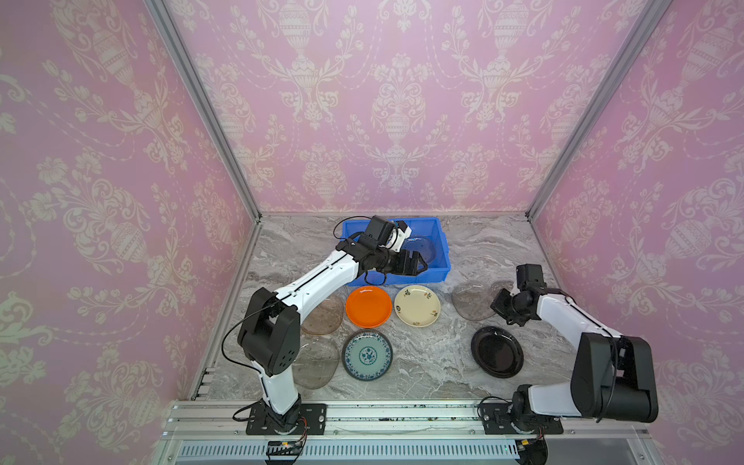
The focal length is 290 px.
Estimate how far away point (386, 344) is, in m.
0.87
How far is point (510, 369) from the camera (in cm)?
81.6
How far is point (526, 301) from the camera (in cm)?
67.3
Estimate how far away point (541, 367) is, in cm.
83.7
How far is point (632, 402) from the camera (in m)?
0.42
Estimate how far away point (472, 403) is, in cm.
78.9
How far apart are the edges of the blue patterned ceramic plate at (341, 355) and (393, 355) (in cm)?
15.2
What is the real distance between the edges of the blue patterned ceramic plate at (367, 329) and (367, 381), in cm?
14.7
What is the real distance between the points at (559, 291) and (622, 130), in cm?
54.1
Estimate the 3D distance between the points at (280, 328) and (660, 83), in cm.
104.0
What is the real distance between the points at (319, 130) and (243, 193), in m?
0.42
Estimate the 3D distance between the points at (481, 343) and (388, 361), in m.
0.28
